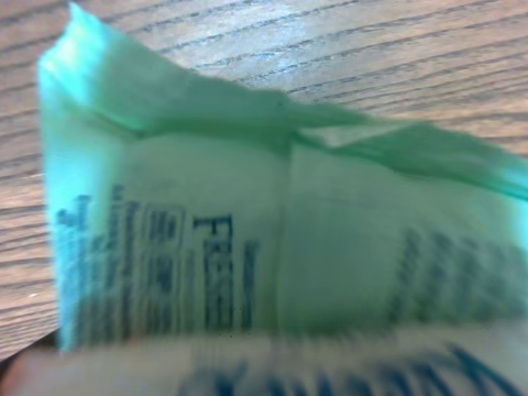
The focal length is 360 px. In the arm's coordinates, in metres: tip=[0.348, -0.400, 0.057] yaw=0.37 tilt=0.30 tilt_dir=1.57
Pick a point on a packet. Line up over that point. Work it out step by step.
Packet: pixel (264, 213)
Where the gripper would land: (272, 256)
Error right in the picture ≈ -0.004 m
Error up in the picture ≈ 0.018 m
Picture right, in the arm's axes = (cos(yaw), sin(yaw)) = (cos(0.37), sin(0.37)) = (0.932, 0.362)
Picture up, in the arm's axes = (-sin(yaw), cos(yaw)) = (-0.362, 0.932)
Move = error right × picture right + error up × picture up = -0.004 × (0.932, 0.362) + 0.018 × (-0.362, 0.932) = (-0.010, 0.015) m
Target = tip + move = (0.348, -0.400) + (-0.010, 0.015) = (0.338, -0.385) m
Length of the move = √((-0.010)² + 0.015²) = 0.018 m
Lined up before the move (within 0.02 m)? 0.018 < 0.02, so yes
